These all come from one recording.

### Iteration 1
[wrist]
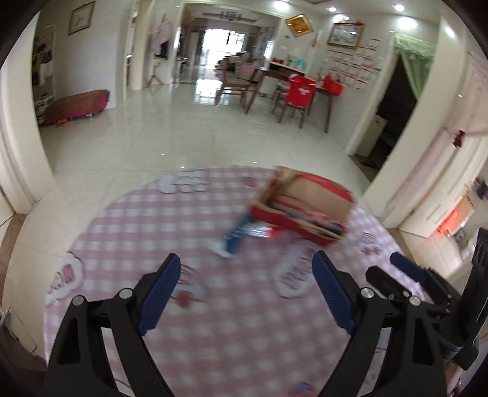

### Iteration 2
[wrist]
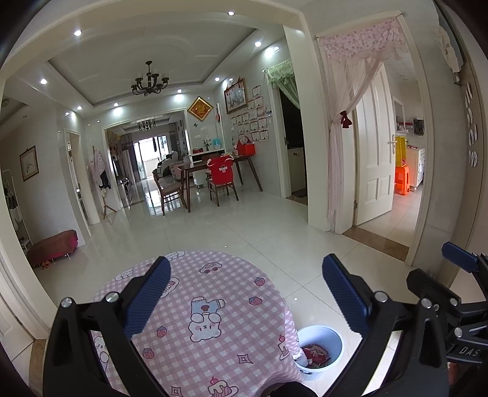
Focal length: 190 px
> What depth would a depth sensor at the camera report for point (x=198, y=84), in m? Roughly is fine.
3.61 m
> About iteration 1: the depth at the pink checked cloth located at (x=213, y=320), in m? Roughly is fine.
0.15 m
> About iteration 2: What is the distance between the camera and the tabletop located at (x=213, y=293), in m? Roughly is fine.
0.43 m
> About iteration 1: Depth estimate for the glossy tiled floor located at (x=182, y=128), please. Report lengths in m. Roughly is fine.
1.83 m
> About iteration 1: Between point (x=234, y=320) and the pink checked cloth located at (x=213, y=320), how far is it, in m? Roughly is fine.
0.02 m
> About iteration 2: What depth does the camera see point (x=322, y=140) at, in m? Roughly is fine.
1.57 m
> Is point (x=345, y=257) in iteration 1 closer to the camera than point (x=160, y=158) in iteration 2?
yes
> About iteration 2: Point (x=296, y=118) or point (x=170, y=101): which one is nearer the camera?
point (x=296, y=118)
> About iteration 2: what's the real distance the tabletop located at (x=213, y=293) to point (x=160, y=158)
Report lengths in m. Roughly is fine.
5.40 m
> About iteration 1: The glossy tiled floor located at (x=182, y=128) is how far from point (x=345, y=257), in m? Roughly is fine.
2.00 m
